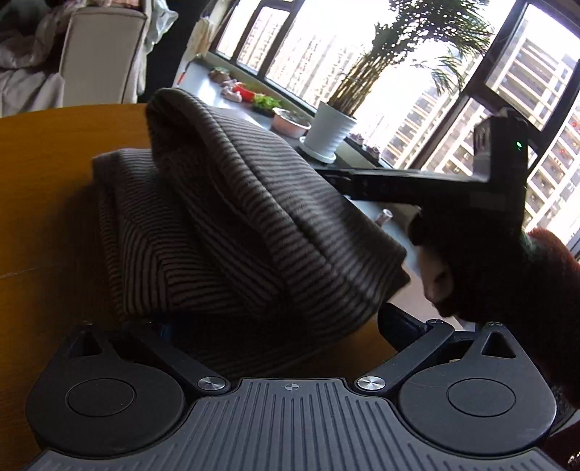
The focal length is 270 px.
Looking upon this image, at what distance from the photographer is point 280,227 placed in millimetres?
115

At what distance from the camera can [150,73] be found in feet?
3.324

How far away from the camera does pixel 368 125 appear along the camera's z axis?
201.9cm

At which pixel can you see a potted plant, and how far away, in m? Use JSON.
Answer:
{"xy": [330, 134], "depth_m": 1.824}

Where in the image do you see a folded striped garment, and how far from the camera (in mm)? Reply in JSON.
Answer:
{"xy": [224, 224], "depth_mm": 125}

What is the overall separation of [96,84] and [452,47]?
2.089 metres

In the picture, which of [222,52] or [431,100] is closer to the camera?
[431,100]

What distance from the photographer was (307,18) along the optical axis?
2.122 m

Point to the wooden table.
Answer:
(47,203)

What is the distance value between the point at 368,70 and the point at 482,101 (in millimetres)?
855

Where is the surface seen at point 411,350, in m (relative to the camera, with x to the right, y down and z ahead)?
(0.038, 0.035, 0.074)

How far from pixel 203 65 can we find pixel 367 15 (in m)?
2.340

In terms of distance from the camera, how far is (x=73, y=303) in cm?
11.6

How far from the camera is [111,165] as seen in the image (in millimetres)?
154

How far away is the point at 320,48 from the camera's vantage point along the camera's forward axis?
2.165 meters

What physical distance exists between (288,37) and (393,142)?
1.708 metres

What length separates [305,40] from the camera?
7.338 feet

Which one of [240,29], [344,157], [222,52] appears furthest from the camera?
[222,52]

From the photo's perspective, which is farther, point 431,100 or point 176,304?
point 431,100

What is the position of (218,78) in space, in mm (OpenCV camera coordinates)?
(-814, -1833, 2632)
